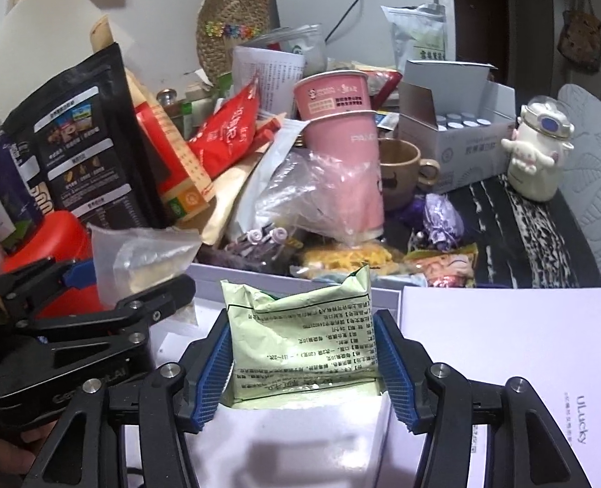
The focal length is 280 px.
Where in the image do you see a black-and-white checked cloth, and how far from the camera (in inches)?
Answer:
The camera can't see the black-and-white checked cloth from here.
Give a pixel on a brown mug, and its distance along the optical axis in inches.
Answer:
(399, 174), 12.5 inches
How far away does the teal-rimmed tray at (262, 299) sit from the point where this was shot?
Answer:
This image doesn't seem to have a teal-rimmed tray in it.
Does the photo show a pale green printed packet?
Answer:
yes
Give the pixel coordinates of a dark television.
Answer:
This photo doesn't show any dark television.
